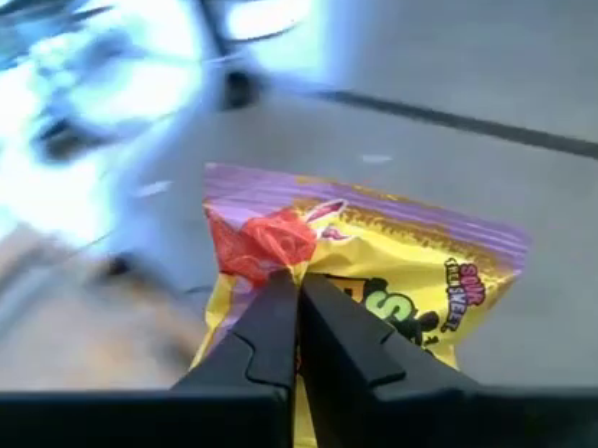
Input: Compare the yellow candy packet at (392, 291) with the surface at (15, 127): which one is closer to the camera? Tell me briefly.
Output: The yellow candy packet at (392, 291), by the look of it.
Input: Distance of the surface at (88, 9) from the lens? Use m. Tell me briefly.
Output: Somewhere near 3.02 metres.
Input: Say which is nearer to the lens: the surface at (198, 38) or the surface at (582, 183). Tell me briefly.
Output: The surface at (582, 183), it seems.
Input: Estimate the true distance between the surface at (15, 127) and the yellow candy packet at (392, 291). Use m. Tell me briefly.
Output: About 3.11 metres.
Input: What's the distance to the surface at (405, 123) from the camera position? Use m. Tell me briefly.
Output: I'd say 1.88 metres.
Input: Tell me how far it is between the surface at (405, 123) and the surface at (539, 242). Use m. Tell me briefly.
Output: Around 0.69 metres, point to point.
